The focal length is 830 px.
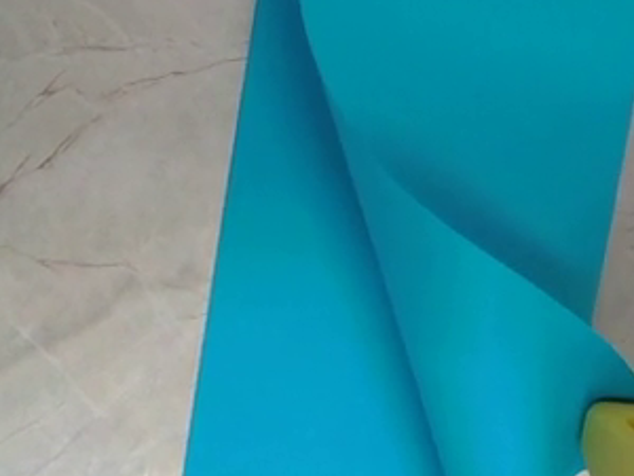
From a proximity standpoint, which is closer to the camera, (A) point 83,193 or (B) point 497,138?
(A) point 83,193

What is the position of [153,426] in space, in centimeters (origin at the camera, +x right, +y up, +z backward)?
(-3.1, -3.5, -15.8)

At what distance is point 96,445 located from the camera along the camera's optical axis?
153 millimetres

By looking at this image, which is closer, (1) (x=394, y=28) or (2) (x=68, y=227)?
(2) (x=68, y=227)

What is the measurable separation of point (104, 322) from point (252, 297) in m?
0.028

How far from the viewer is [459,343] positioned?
16.5cm

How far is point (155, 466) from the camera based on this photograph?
0.522 feet

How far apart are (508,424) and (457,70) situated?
74 millimetres

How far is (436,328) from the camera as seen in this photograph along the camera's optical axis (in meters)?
0.165

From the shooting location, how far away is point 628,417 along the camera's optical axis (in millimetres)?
167

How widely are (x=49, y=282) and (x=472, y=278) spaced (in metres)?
0.078

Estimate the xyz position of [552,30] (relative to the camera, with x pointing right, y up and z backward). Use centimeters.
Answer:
(5.3, 4.7, -18.4)

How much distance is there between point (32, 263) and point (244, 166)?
0.136ft

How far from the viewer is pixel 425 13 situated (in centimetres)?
16.9

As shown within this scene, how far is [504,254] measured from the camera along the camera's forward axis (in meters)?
0.187

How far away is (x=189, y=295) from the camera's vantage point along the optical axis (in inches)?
6.17

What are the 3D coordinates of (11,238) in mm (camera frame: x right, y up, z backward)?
(-51, 0, -141)

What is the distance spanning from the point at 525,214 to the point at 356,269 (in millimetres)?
45

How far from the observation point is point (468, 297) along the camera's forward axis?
6.35 inches

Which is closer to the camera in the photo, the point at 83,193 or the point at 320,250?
the point at 83,193

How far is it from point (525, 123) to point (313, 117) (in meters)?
0.053
